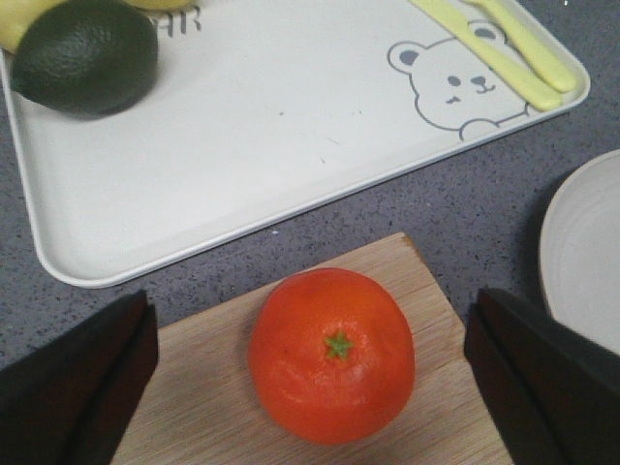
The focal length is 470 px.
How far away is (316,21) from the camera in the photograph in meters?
0.374

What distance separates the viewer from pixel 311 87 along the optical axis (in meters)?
0.338

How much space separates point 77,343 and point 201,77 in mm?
286

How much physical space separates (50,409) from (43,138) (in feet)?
0.921

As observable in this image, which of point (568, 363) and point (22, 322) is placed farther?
point (22, 322)

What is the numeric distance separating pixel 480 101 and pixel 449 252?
12.4cm

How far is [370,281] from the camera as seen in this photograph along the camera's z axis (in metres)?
0.206

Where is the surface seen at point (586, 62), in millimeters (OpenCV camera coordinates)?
(214, -115, 372)

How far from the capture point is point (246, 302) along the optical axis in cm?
24.3

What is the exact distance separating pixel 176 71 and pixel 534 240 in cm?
26.4

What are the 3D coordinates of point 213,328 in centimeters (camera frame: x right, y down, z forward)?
(-4.8, 5.9, 23.6)

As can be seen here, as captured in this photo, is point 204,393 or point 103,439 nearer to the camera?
point 103,439

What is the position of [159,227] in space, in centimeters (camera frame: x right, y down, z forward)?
(-8.8, 0.9, 27.7)

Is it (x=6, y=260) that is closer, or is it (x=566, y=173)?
(x=6, y=260)

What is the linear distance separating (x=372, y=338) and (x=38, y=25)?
25.4cm

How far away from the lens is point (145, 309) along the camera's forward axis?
103 millimetres

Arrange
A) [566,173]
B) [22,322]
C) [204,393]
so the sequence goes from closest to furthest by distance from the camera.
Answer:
[204,393] → [22,322] → [566,173]

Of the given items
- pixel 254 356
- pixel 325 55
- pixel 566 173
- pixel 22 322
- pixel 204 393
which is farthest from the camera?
pixel 325 55

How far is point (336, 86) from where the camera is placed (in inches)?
13.36

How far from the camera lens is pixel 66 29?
0.271 m

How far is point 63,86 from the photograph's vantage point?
276 mm

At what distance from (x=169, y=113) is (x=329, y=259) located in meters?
0.148

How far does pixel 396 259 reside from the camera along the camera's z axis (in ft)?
0.854
